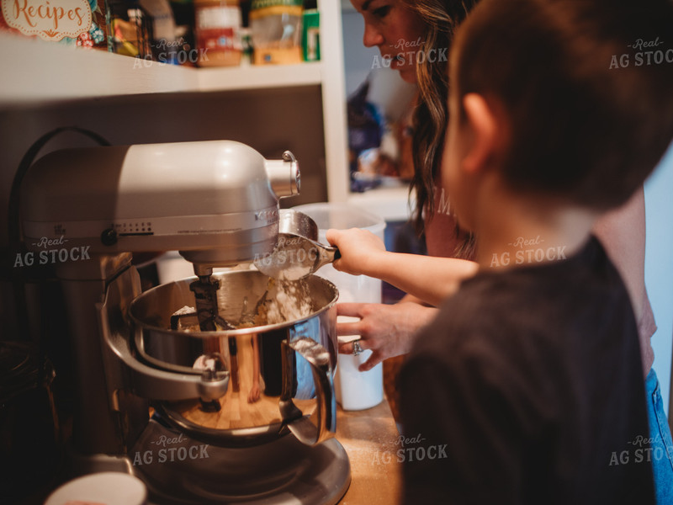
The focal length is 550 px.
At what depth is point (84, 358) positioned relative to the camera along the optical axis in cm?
67

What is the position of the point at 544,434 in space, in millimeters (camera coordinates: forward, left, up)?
(430, -163, -142)

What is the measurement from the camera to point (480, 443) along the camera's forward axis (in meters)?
0.41

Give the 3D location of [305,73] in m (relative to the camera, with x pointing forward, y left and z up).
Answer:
(1.15, 0.06, 0.38)

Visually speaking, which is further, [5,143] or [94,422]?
[5,143]

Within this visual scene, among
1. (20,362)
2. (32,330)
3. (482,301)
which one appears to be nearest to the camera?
(482,301)

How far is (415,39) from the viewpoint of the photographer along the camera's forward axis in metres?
1.02

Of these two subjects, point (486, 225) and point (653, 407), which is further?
point (653, 407)

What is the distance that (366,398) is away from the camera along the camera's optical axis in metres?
0.98

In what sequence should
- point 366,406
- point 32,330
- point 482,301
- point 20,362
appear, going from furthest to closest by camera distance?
point 366,406 > point 32,330 > point 20,362 > point 482,301

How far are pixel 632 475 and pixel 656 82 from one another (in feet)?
1.28

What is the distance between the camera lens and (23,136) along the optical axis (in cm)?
93

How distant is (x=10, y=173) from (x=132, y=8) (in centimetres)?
37

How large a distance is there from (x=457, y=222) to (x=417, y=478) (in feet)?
2.29

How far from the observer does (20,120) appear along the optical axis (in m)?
0.93

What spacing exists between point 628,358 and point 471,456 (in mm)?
199

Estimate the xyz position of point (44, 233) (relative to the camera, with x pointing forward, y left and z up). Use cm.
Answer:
(61, 33, 2)

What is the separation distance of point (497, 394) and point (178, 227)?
376mm

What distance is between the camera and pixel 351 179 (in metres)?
1.52

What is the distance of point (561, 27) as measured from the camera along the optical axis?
436 mm

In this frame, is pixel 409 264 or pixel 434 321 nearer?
pixel 434 321

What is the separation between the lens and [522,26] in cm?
46

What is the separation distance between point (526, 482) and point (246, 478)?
378 mm
